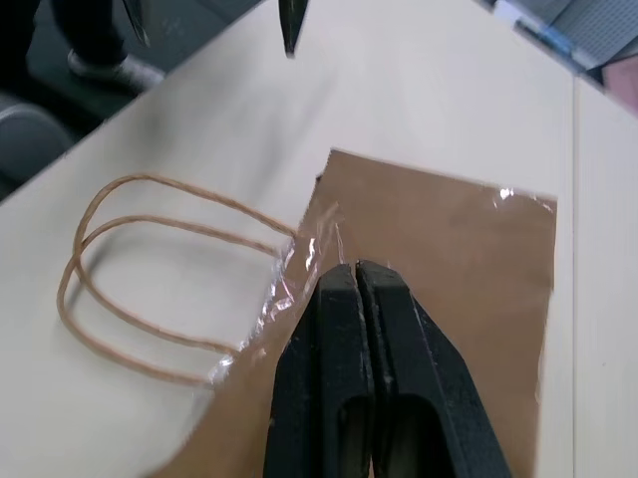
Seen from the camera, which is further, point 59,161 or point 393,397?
point 59,161

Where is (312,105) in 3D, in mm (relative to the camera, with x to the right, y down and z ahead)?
(-2, -101, 295)

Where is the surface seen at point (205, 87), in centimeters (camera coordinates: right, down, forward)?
(-7.5, -10.5, 26.8)

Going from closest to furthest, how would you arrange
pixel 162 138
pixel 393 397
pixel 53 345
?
1. pixel 393 397
2. pixel 53 345
3. pixel 162 138

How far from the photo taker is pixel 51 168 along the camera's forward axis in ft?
0.665

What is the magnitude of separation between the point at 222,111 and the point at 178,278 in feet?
0.418

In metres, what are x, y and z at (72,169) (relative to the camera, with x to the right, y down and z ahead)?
(-0.129, -0.037, 0.206)

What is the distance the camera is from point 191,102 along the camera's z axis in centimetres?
25.8

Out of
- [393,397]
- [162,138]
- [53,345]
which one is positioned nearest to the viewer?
[393,397]

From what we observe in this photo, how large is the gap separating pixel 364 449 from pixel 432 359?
0.058 ft

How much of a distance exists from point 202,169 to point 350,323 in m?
0.190

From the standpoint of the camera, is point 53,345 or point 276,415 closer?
point 276,415

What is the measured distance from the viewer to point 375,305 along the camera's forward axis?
72mm

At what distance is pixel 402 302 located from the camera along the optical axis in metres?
0.072

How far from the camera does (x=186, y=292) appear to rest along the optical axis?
19.1cm

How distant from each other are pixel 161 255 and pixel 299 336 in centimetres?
14.7

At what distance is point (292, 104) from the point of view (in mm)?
289

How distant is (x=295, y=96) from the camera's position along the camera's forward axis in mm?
294

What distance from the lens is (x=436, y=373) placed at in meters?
0.061

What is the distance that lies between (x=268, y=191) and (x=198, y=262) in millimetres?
66

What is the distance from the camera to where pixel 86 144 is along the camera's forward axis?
21.7 cm
